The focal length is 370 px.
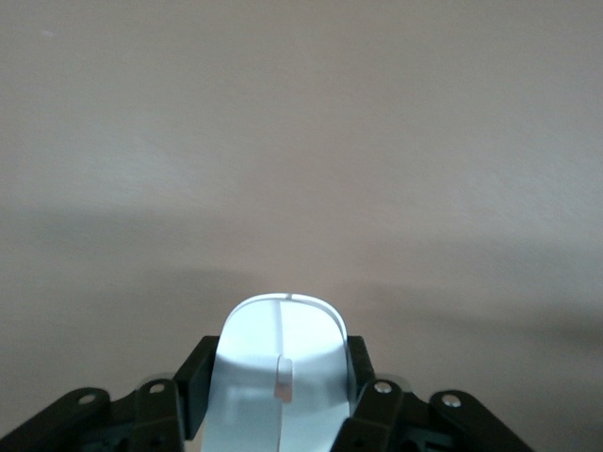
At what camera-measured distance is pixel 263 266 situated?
0.262m

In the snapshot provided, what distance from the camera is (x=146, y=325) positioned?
0.270 meters

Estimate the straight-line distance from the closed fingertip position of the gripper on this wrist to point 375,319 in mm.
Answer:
113

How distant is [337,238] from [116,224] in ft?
0.534

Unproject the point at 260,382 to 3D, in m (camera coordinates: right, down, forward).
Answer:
(-0.016, 0.054, 0.130)

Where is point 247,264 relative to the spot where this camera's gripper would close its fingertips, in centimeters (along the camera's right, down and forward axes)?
(-3.1, -3.8, 9.9)

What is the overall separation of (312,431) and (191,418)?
0.042 meters

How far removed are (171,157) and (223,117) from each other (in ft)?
0.156

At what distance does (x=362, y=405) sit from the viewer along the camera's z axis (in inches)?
4.10

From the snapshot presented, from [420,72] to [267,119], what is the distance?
4.34 inches

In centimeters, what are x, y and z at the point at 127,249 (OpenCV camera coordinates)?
(-13.0, 1.4, 26.8)

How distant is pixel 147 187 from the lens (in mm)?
265

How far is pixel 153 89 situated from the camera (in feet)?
0.855

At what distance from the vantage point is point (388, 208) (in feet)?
0.835

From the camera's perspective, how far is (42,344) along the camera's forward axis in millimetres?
277

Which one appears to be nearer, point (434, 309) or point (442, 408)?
point (442, 408)

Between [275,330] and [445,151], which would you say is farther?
[445,151]

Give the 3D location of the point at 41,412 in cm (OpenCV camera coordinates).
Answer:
(-7.4, 5.1, 10.2)

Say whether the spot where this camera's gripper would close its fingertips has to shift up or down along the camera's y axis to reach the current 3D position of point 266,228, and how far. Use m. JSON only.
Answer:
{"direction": "up", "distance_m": 0.063}

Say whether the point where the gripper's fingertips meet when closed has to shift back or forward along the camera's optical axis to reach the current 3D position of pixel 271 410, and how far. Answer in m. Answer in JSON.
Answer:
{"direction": "back", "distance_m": 0.036}

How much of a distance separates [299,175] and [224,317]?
0.116 meters

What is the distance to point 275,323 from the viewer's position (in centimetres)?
13.4

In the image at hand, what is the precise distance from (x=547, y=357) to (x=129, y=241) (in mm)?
309

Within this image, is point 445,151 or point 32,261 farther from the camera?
point 32,261

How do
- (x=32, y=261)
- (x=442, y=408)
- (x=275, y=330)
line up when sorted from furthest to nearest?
(x=32, y=261) > (x=275, y=330) > (x=442, y=408)

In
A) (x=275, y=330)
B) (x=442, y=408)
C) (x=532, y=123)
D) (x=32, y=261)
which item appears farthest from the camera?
(x=32, y=261)

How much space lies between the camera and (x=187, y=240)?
265 millimetres
